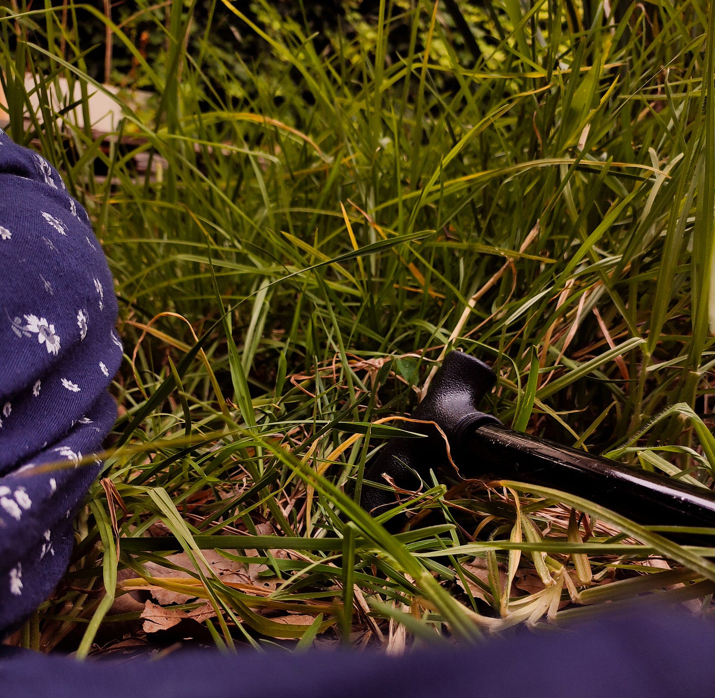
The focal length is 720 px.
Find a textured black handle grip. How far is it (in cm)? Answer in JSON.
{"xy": [440, 411], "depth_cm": 43.6}
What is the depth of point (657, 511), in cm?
34.6
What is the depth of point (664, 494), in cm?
34.4
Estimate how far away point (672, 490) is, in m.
0.344
